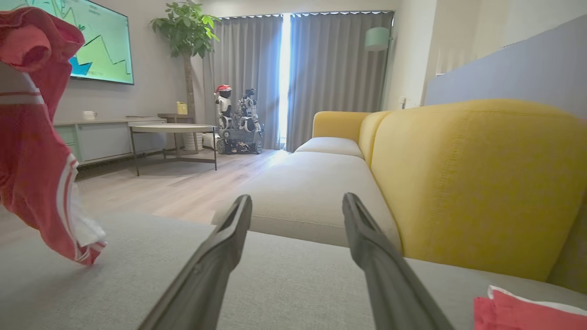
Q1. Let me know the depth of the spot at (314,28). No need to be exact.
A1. 334 cm

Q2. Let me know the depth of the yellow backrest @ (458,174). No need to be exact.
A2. 47 cm

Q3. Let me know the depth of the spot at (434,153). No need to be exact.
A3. 52 cm

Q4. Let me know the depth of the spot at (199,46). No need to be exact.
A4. 301 cm

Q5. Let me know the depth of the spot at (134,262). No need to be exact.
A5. 36 cm

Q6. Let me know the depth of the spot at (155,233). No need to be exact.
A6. 46 cm

